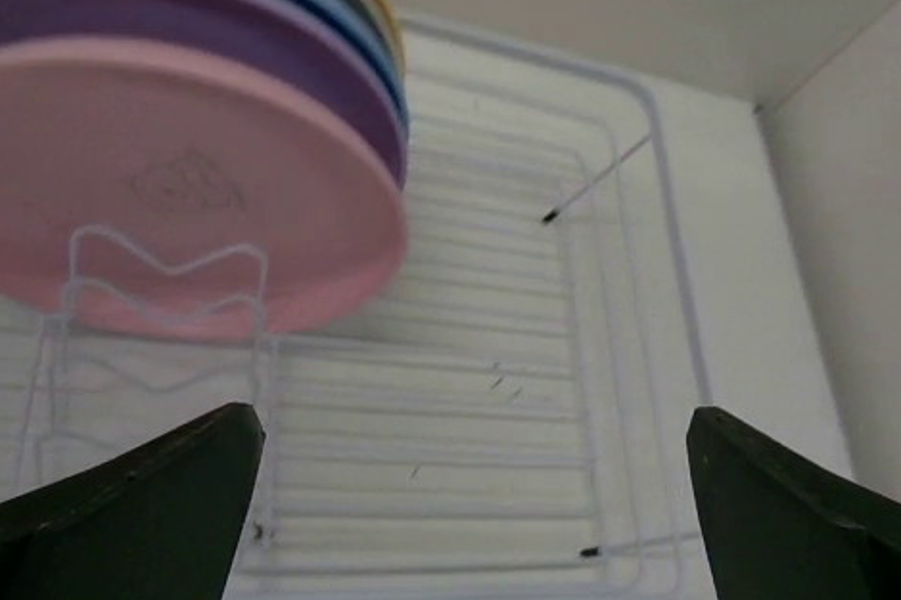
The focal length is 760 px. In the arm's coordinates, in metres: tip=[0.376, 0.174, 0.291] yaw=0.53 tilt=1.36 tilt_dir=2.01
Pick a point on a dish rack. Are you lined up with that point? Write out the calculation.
Dish rack: pixel (476, 432)
Where the gripper would land if it went straight down: (284, 596)
Error right in the image ≈ 0.102 m
Error up in the image ≈ 0.100 m
Image right, in the arm's axes = (cos(yaw), sin(yaw)) = (cos(0.53), sin(0.53)) = (0.863, 0.506)
Image up, in the arm's axes = (-sin(yaw), cos(yaw)) = (-0.506, 0.863)
Move = error right × image right + error up × image up = 0.102 × (0.863, 0.506) + 0.100 × (-0.506, 0.863) = (0.037, 0.138) m
Goal = tip + move = (0.376, 0.174) + (0.037, 0.138) = (0.413, 0.312) m
Distance to move = √(0.037² + 0.138²) = 0.143 m
Lined up (within 0.02 m)? 0.143 ≥ 0.02, so no
